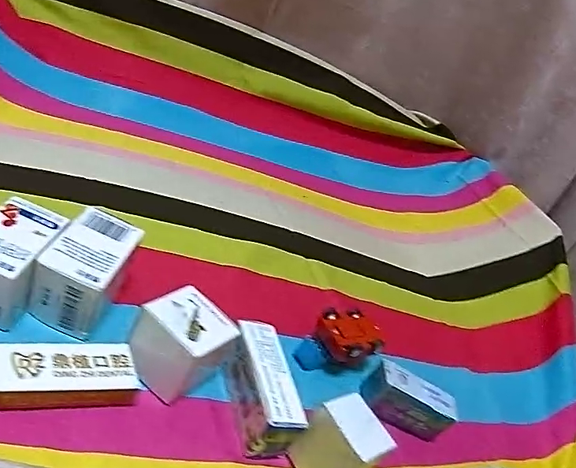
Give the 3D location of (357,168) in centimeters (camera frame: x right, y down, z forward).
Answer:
(10.6, -10.1, 72.5)

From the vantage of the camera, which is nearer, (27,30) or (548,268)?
(27,30)

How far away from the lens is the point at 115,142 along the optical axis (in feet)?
1.53

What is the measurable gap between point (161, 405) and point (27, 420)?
0.07m

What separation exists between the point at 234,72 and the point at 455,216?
370 mm

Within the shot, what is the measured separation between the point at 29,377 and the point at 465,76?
79.8 centimetres

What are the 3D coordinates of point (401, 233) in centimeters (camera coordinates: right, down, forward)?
(15.3, -0.6, 64.7)

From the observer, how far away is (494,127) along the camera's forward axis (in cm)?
78.1

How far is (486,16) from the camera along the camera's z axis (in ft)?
2.28

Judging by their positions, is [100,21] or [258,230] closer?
[258,230]

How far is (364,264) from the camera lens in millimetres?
515

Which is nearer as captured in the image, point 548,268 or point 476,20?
point 548,268

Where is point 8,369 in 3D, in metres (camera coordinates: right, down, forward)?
(-0.125, 0.058, 0.185)

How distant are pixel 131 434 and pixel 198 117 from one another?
473mm

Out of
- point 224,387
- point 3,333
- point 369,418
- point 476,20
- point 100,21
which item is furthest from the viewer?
point 476,20

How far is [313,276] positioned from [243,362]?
0.18 meters

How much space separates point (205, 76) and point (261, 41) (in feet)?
0.34

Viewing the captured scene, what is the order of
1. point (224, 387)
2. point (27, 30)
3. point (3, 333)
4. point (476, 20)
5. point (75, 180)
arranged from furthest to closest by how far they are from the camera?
point (476, 20) > point (27, 30) > point (75, 180) > point (224, 387) > point (3, 333)

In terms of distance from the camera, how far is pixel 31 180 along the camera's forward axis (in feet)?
1.13

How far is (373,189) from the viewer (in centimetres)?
70.7

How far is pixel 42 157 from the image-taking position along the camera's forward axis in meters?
0.38

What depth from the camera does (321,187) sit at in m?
0.64

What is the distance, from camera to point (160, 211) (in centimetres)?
39.5
